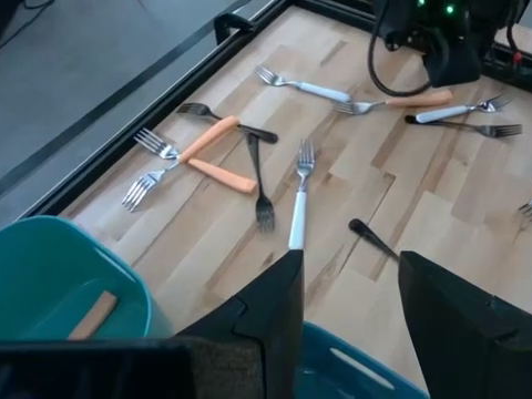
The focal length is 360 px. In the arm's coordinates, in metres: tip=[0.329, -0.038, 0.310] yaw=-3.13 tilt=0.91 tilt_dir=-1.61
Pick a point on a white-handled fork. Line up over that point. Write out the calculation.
White-handled fork: pixel (297, 205)
Where the gripper would land: (313, 381)
Gap right in the image: about -0.023 m
Gap up in the image: about 0.212 m
Image right, in the arm's axes = (cos(yaw), sin(yaw)) = (cos(-3.13), sin(-3.13)) = (-1.000, -0.012)
Image up, in the arm's axes = (-sin(yaw), cos(yaw)) = (0.012, -1.000)
Move = gap right * image right + gap up * image up = -0.023 * (-1.000, -0.012) + 0.212 * (0.012, -1.000) = (0.026, -0.212) m
Target = tip + move = (0.329, -0.038) + (0.026, -0.212) = (0.355, -0.250) m
Distance to move = sqrt(0.026^2 + (-0.212)^2) = 0.214 m
Lined up before moving (within 0.02 m)? 0.214 >= 0.02, so no
